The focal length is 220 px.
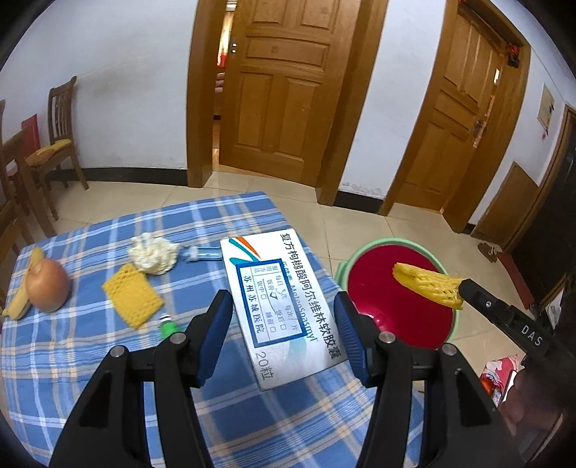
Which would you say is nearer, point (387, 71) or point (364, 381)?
point (364, 381)

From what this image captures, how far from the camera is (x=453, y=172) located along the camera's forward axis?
1.48m

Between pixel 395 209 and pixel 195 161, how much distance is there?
1505mm

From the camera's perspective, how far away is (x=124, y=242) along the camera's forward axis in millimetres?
276

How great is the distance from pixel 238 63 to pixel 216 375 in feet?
5.25

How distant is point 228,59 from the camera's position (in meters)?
1.08

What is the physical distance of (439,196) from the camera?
165.2 cm

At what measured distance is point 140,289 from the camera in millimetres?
216

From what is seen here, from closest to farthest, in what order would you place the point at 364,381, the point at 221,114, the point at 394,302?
the point at 364,381
the point at 394,302
the point at 221,114

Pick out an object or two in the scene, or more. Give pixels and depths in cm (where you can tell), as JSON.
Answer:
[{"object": "white medicine box", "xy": [280, 298], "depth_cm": 11.4}, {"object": "crumpled white tissue", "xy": [154, 253], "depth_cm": 23.9}, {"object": "small green cap", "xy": [168, 327], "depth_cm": 19.1}, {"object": "banana", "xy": [23, 288]}, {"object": "bin", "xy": [396, 302], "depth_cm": 48.4}, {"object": "blue checked tablecloth", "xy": [72, 360]}]

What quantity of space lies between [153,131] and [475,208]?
251.2 cm

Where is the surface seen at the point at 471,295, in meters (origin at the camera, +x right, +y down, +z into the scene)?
(0.165, 0.050, 0.140)

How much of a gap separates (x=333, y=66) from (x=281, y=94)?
388mm

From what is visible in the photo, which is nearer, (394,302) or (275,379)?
(275,379)

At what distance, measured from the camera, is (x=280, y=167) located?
155.1 cm

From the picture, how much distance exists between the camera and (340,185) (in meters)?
1.36

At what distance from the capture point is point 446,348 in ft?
0.20

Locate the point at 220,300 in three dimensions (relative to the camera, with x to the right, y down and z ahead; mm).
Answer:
(-32, 31, 103)
